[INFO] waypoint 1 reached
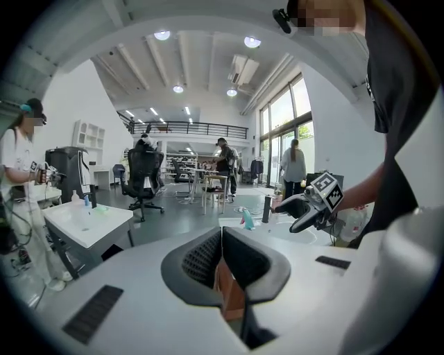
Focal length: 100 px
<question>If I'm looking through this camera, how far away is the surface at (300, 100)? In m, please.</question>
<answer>roughly 2.80 m</answer>
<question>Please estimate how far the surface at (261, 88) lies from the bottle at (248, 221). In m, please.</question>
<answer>roughly 6.06 m</answer>
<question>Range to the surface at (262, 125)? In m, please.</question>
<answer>roughly 5.57 m</answer>
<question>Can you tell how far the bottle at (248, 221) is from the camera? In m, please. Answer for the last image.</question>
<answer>roughly 0.32 m</answer>
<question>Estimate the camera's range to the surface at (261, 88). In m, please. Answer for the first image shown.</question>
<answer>roughly 4.03 m</answer>
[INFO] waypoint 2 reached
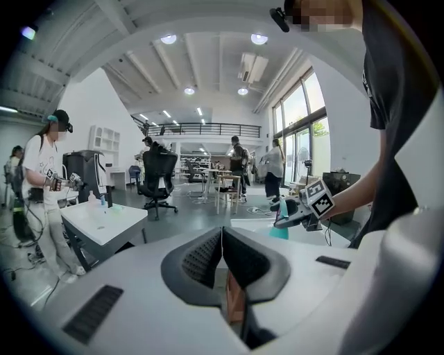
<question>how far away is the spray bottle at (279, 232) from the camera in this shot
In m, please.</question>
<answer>roughly 0.28 m</answer>
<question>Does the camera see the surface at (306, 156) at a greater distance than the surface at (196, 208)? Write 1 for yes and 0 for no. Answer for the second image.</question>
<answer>1</answer>
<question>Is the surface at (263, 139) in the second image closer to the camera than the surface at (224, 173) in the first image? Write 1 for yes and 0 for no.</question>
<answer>0</answer>
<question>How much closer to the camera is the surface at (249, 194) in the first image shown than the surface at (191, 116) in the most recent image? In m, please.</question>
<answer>3.40 m</answer>
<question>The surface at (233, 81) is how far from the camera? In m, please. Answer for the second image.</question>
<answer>roughly 4.82 m</answer>
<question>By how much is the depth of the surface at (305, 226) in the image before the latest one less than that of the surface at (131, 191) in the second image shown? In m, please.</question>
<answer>2.58 m</answer>
